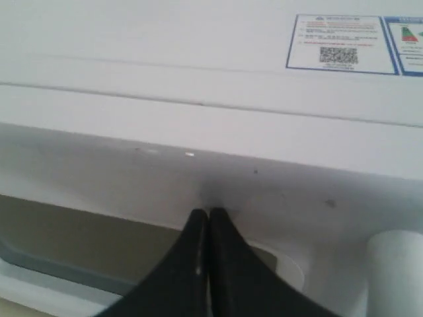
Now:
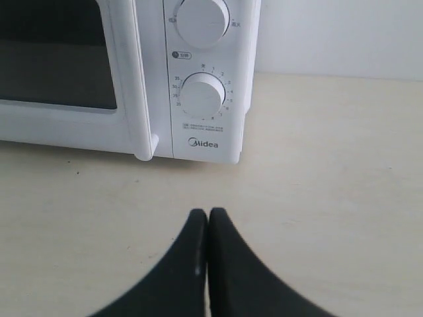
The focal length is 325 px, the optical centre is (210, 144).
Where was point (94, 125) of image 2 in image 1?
out of view
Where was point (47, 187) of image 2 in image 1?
out of view
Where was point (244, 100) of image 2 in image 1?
out of view
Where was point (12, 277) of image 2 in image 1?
out of view
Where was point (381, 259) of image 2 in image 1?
out of view
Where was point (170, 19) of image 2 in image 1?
out of view
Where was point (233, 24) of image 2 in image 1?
out of view
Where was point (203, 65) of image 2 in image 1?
out of view
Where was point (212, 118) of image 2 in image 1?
out of view
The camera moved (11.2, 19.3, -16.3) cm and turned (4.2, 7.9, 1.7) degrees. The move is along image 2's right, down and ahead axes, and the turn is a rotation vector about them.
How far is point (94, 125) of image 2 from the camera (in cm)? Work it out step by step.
Match in image 1: out of view, so can't triangulate
Estimated depth: about 36.9 cm
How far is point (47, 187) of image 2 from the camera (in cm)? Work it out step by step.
Match in image 1: out of view, so can't triangulate
Estimated depth: about 38.4 cm
